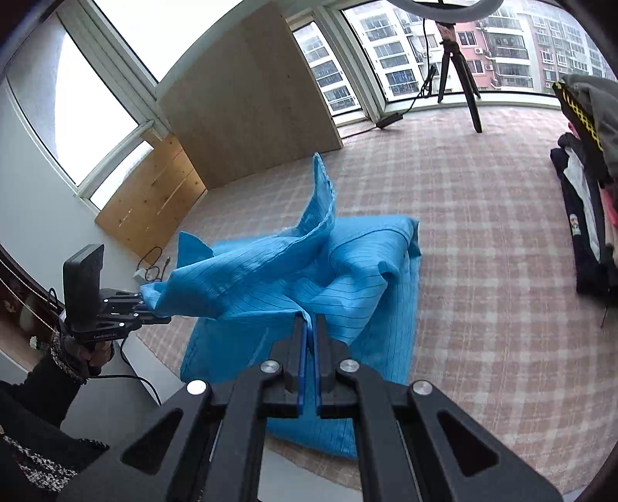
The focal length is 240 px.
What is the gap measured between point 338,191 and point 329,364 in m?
0.360

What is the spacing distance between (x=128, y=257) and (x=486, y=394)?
92.8 centimetres

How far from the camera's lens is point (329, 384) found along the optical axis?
72 millimetres

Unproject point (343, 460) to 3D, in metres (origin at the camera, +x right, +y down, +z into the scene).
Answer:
(0.032, 0.186, 0.158)

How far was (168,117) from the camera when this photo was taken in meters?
0.613

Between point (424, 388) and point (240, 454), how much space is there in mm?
58

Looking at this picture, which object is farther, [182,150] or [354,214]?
[182,150]

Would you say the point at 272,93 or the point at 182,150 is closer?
the point at 272,93

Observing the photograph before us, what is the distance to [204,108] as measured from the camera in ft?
1.800

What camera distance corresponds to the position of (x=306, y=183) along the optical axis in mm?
474

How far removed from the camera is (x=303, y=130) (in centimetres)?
50.5

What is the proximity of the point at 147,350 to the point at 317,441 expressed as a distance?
440 mm

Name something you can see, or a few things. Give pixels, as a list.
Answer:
- tripod (460, 66)

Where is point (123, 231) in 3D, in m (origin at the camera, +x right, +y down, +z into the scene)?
(-0.613, -0.084, 0.610)

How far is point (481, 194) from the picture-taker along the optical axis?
0.250 meters

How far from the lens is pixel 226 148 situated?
63.0 cm

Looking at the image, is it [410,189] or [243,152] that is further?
[243,152]

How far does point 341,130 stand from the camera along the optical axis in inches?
22.49
